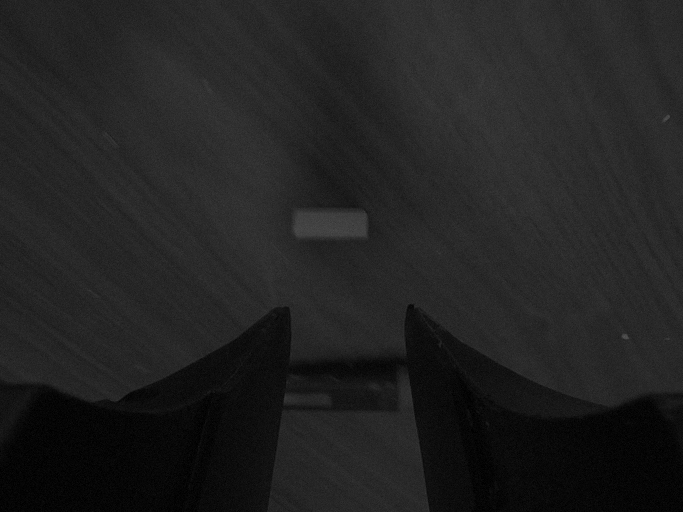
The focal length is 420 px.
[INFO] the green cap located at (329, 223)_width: 1.3 cm
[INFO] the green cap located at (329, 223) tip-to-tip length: 3.2 cm
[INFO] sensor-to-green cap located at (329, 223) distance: 17.5 cm
